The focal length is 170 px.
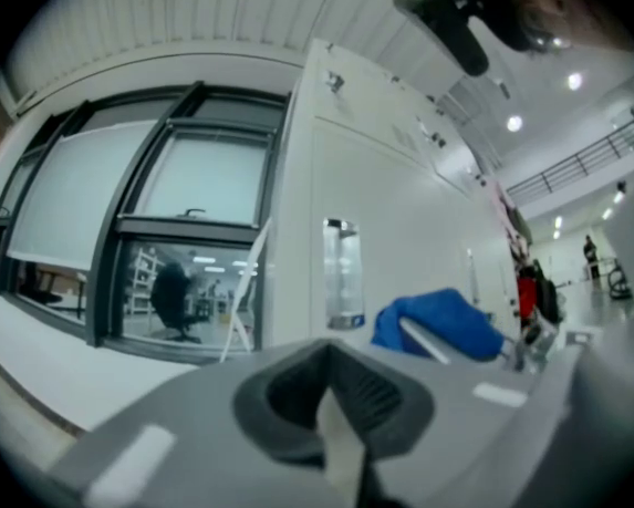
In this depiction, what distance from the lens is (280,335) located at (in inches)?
4.86

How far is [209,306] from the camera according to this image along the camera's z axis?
0.721m

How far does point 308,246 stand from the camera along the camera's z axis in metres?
0.153

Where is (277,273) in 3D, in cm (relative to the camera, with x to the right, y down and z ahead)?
(-3.3, 1.7, 13.7)

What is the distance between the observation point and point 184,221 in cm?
72.5

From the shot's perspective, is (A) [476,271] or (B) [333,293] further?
(A) [476,271]

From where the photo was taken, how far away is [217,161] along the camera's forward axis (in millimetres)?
933

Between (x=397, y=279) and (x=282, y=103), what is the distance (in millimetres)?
1833

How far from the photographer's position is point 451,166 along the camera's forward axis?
1.229 feet

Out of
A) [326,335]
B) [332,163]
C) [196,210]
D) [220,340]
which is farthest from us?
[196,210]

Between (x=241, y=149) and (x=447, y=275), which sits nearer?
(x=447, y=275)

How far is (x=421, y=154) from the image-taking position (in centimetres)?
30.3

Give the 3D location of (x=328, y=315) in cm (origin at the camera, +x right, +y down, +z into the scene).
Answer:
(0.9, 5.5, 14.1)

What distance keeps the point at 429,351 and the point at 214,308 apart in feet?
2.889

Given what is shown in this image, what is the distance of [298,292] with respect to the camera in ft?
0.453

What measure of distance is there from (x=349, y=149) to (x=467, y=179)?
0.506m

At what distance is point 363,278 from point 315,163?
143 millimetres

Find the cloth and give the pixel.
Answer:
(447, 322)
